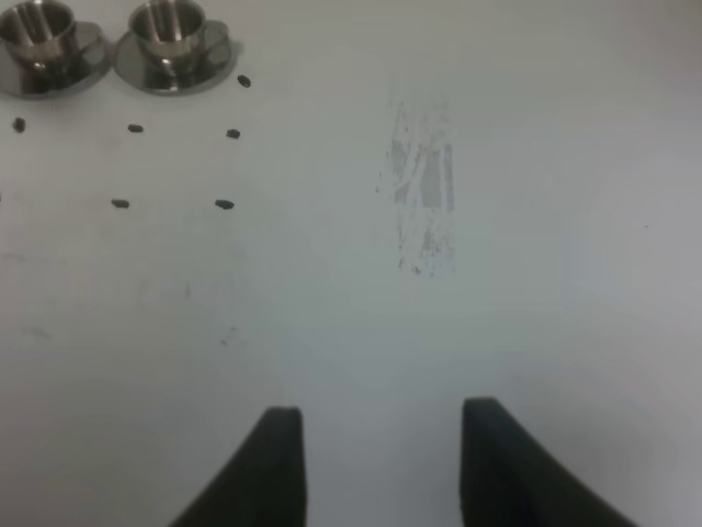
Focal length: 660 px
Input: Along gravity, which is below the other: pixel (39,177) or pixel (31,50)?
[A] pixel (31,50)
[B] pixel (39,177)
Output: [B] pixel (39,177)
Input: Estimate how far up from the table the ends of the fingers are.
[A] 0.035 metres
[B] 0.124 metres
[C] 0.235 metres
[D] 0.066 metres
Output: [C] 0.235 metres
